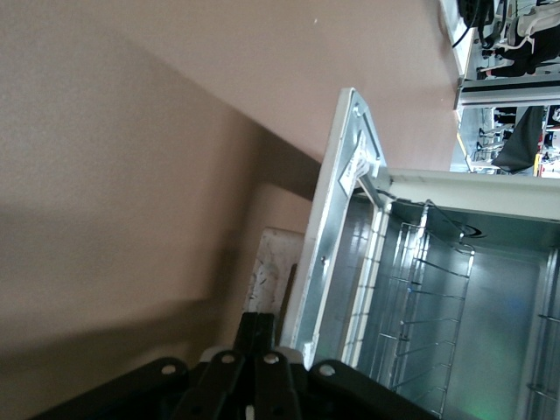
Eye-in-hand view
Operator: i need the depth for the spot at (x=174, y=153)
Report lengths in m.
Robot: ~0.169 m.
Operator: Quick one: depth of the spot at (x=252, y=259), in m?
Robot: ~0.228 m.
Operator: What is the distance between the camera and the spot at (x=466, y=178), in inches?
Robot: ~10.1 in.
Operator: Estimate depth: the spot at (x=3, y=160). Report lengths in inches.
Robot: ~4.5 in.
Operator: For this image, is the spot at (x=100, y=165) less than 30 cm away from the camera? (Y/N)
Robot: Y.
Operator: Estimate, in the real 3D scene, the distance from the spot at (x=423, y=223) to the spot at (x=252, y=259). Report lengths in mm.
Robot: ~157 mm.
